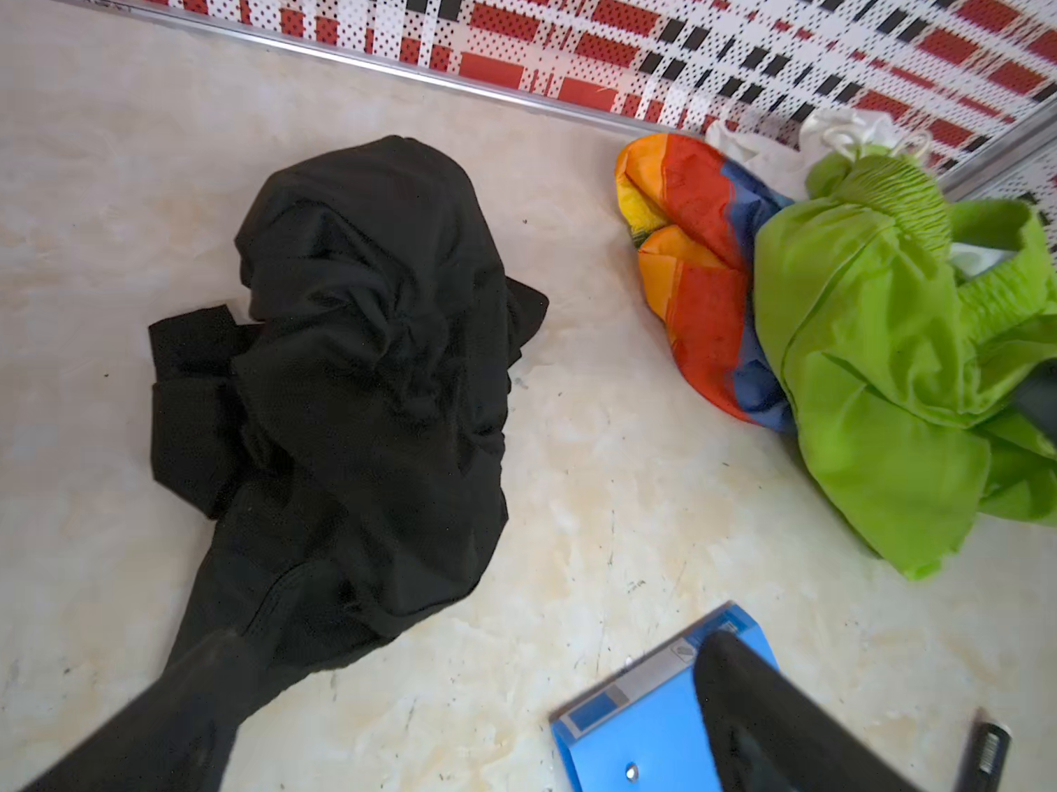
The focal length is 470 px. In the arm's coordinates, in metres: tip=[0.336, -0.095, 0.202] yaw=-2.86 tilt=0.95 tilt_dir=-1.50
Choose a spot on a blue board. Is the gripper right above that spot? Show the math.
Blue board: at (660, 746)
Where the gripper would land: (374, 647)
Offset right in the picture: about 0.169 m
Offset up in the picture: about -0.050 m
Picture right, in the arm's axes = (cos(yaw), sin(yaw)) = (cos(-2.86), sin(-2.86)) = (-0.961, -0.278)
Picture up, in the arm's axes = (-sin(yaw), cos(yaw)) = (0.278, -0.961)
Move = offset right * picture right + offset up * picture up = 0.169 * (-0.961, -0.278) + (-0.050) * (0.278, -0.961) = (-0.176, 0.001) m
Goal = tip + move = (0.336, -0.095) + (-0.176, 0.001) = (0.160, -0.094) m
Distance to move = sqrt((-0.176)^2 + 0.001^2) = 0.176 m
Lined up (within 0.02 m)? 0.176 >= 0.02, so no
